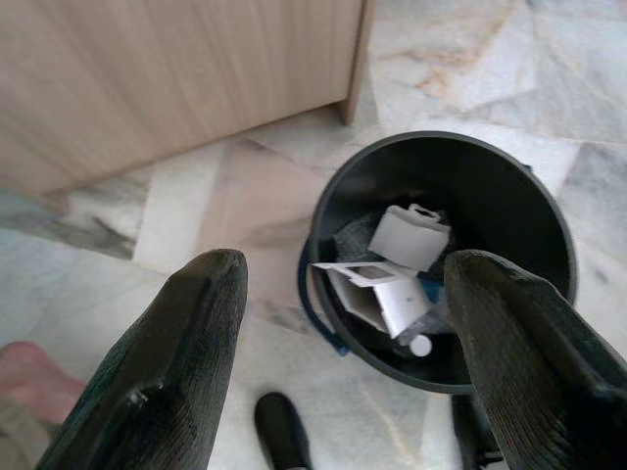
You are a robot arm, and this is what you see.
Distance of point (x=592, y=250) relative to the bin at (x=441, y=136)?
About 18.4 inches
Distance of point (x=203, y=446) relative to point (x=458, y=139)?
About 18.8 inches
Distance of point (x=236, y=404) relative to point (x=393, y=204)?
About 15.8 inches
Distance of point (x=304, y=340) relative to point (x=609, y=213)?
About 24.8 inches
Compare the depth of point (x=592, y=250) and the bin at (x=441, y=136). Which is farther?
Point (x=592, y=250)
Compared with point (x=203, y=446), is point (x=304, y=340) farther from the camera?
Yes
